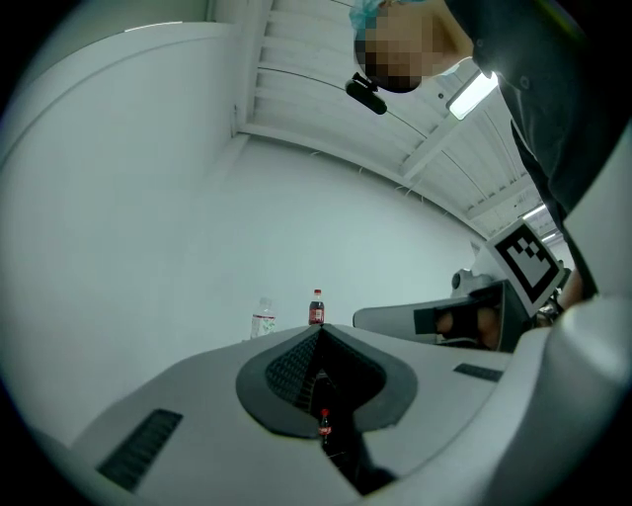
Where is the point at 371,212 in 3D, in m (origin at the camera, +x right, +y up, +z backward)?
(0.537, 0.384, -1.431)

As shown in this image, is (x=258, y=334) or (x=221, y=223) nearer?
(x=258, y=334)

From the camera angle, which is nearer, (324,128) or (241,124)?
(241,124)

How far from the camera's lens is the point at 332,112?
1.146 m

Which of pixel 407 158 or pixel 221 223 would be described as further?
pixel 407 158

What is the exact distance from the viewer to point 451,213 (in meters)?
2.165

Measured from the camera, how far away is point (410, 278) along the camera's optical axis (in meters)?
1.310

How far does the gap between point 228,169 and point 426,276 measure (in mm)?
2151

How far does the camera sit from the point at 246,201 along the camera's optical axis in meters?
1.041

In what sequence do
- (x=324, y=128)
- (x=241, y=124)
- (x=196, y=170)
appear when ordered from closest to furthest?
(x=196, y=170) < (x=241, y=124) < (x=324, y=128)

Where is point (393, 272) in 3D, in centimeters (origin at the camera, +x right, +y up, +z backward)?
(68.2, -19.3, -126.5)

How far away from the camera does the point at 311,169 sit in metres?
1.378

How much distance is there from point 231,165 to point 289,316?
126.8 centimetres

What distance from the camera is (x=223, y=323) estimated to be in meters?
0.733

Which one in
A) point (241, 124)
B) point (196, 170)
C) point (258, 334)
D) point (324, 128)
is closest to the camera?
point (258, 334)

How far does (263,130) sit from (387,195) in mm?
1530

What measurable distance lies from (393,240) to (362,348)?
4.994 ft

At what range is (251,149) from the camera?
48.57 inches

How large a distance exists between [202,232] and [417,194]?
2560 millimetres

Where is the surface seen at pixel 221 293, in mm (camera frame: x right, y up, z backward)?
(-579, -252, -786)

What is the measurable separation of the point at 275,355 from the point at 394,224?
1679 mm

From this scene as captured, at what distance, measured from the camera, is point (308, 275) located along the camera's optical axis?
101.9cm

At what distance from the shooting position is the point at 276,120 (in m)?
1.204
